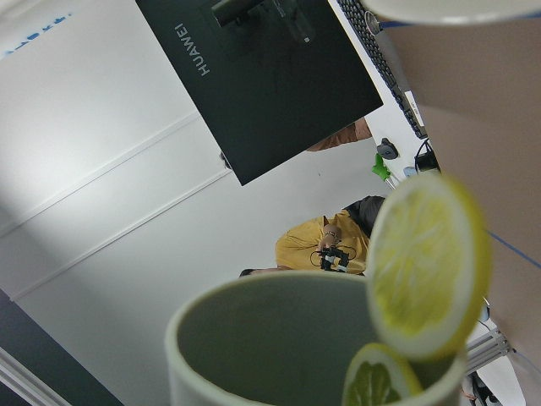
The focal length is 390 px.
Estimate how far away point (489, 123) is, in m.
0.52
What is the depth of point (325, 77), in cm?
74.3
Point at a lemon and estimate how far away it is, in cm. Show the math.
Location: (427, 263)
Endpoints: (428, 172), (428, 359)
Size in pixels = 359 - 172 = 187 px
Real size ≈ 6.2 cm
Distance = focal length × real size / size in pixels = 390 × 6.2 / 187 = 12.9 cm
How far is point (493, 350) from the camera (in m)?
0.94
